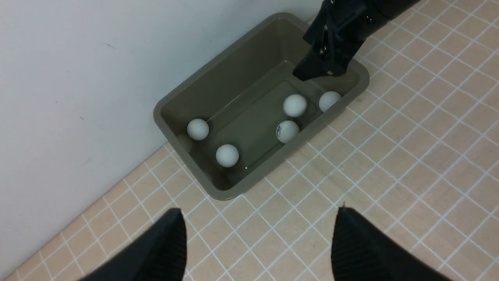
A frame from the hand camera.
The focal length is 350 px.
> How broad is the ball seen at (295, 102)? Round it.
The ball seen at (295, 102) measures 0.04 meters across.
